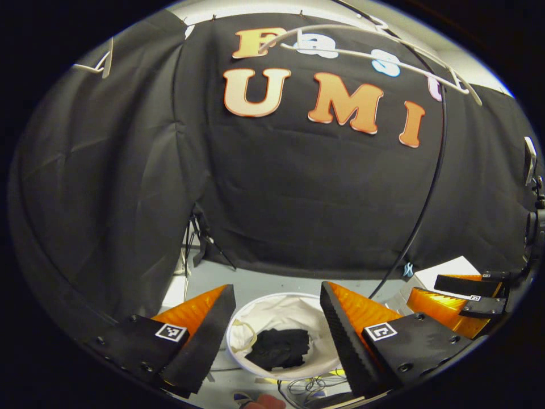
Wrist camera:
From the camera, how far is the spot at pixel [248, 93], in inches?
26.5 in
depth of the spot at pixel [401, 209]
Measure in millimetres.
780 mm
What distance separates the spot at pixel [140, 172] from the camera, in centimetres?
62.7 cm
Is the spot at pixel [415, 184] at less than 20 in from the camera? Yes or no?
no
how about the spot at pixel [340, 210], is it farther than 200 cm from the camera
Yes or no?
no
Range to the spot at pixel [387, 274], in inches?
20.5 in
